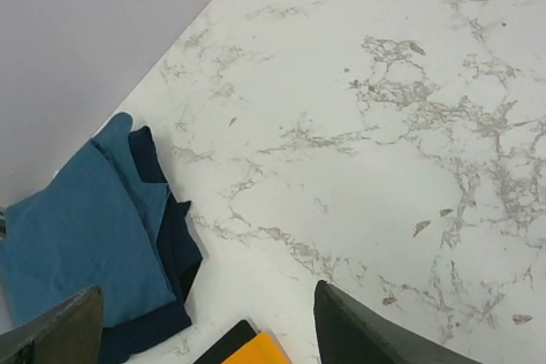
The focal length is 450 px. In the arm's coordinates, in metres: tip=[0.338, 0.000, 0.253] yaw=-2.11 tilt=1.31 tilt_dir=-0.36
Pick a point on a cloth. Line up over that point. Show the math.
Cloth: pixel (83, 233)
Spot straight below the gripper: (398, 361)
Gap right in the picture ≈ -0.285 m
Gap up in the picture ≈ 0.149 m
Picture right, in the arm's axes = (cos(yaw), sin(yaw)) = (cos(-2.11), sin(-2.11)) = (-0.513, -0.858)
Picture up, in the arm's axes = (-sin(yaw), cos(yaw)) = (0.858, -0.513)
Move = gap right × picture right + gap up × picture up = -0.285 × (-0.513, -0.858) + 0.149 × (0.858, -0.513) = (0.274, 0.168) m
New position = tip + move = (0.338, 0.000) + (0.274, 0.168) = (0.612, 0.168) m
Distance to move = √(0.274² + 0.168²) = 0.321 m
Lined up before the move (within 0.02 m)? 0.321 ≥ 0.02, so no
